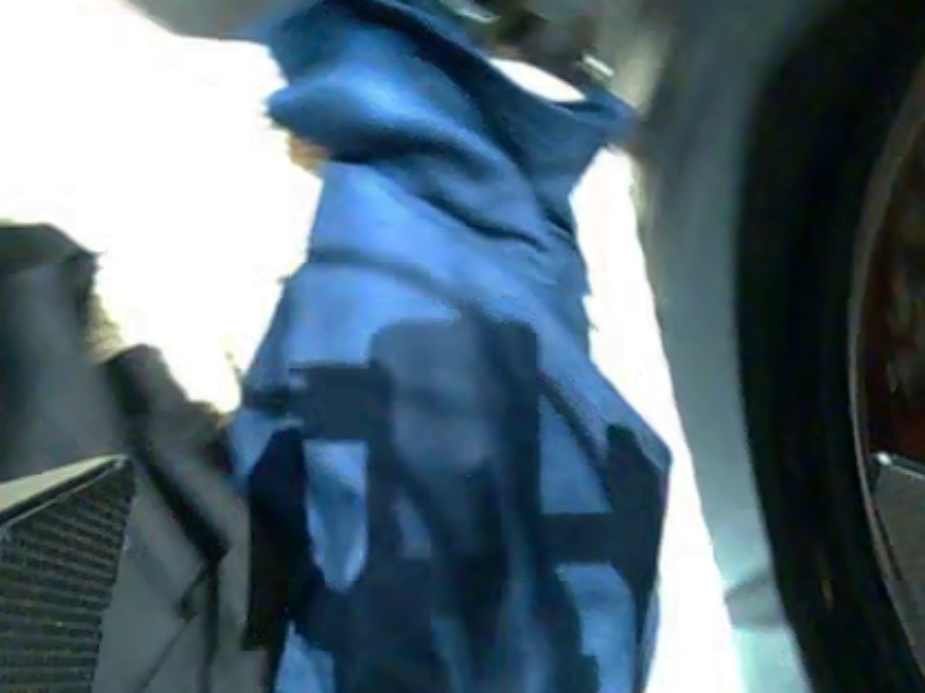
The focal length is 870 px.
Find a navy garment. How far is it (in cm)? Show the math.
Position in the image: (466, 482)
Opposite edges: (236, 458), (661, 443)
Size in pixels = sqrt((661 - 236)^2 + (458 - 443)^2) = 425 px
Actual size: about 12.1 cm
Distance from the camera = focal length * actual size / size in pixels = 870 * 12.1 / 425 = 24.8 cm
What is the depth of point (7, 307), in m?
0.246
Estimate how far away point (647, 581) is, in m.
0.240
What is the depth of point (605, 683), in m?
0.233
